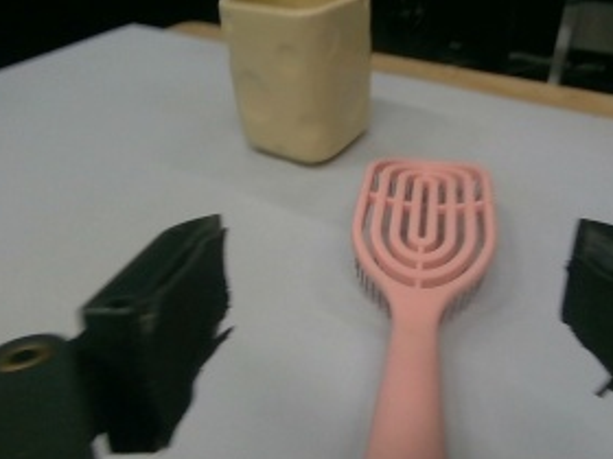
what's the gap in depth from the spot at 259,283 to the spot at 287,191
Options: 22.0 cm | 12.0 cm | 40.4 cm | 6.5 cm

6.5 cm

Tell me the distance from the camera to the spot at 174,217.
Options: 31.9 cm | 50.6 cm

31.9 cm

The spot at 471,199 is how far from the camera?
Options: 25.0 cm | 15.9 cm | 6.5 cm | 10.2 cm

25.0 cm

